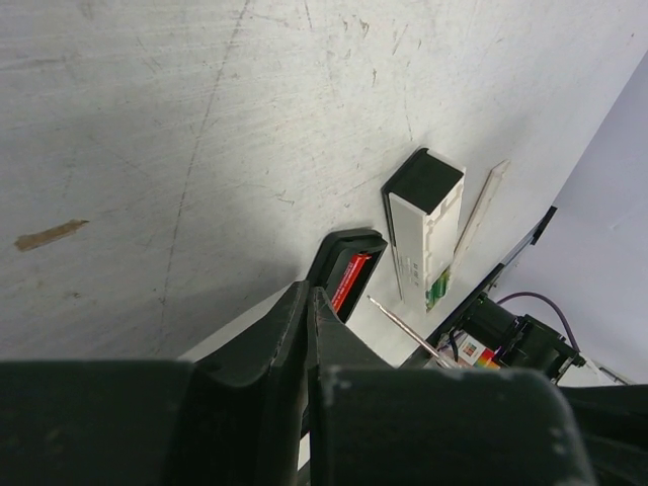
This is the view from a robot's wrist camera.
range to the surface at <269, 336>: 9.3 cm
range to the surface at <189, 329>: 12.4 cm
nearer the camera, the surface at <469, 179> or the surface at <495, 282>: The surface at <469, 179>
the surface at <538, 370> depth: 50.5 cm
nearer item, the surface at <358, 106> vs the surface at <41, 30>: The surface at <41, 30>
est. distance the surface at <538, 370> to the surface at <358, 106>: 50.5 cm
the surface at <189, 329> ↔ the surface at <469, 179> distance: 20.1 cm
